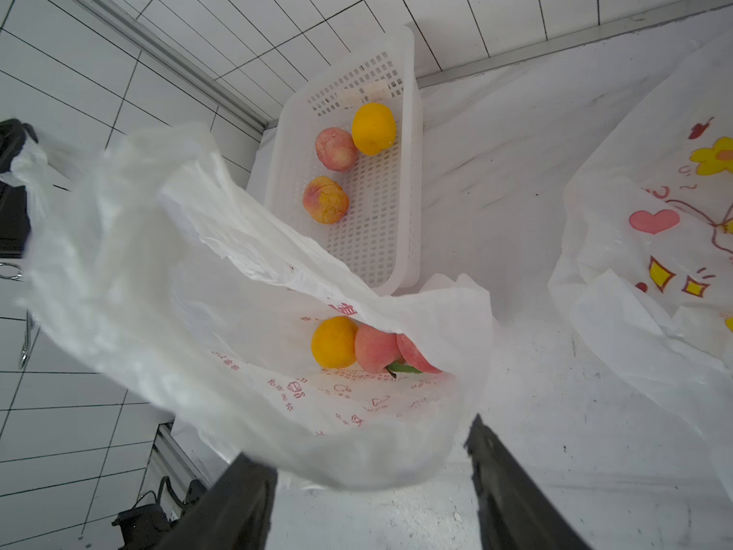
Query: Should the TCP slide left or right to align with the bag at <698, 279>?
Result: right
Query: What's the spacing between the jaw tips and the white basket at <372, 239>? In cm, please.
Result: ~41.2 centimeters
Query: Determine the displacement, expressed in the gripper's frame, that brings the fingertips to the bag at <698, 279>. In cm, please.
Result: 25.2 centimeters right, 3.5 centimeters down, 15.7 centimeters forward
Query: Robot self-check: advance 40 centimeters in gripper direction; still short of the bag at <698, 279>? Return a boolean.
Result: false
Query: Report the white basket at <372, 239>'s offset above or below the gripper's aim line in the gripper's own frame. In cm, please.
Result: 10.5 centimeters down
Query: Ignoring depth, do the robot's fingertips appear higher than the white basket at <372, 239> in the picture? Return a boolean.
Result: false
